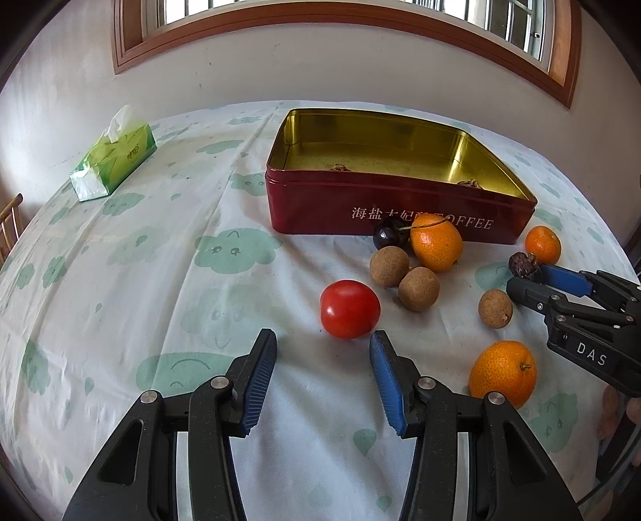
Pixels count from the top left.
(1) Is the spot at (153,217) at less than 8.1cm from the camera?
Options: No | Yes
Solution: No
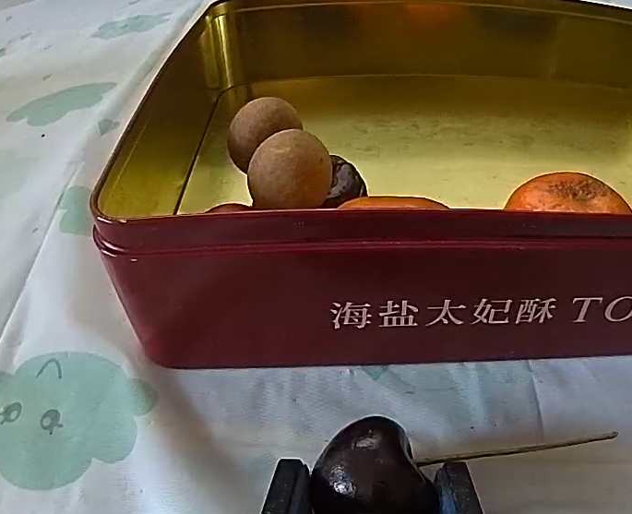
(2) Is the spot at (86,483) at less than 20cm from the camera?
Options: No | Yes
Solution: Yes
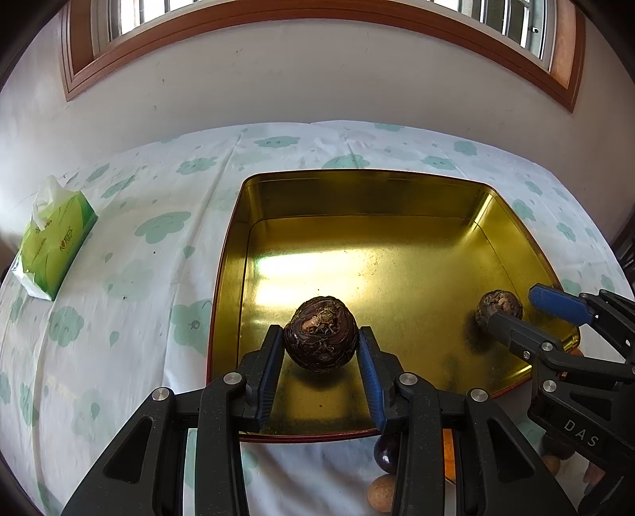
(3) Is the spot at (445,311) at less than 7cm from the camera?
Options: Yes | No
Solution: No
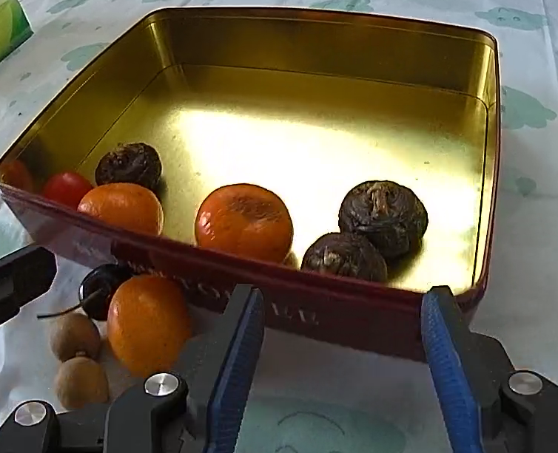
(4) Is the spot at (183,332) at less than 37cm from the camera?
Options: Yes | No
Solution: Yes
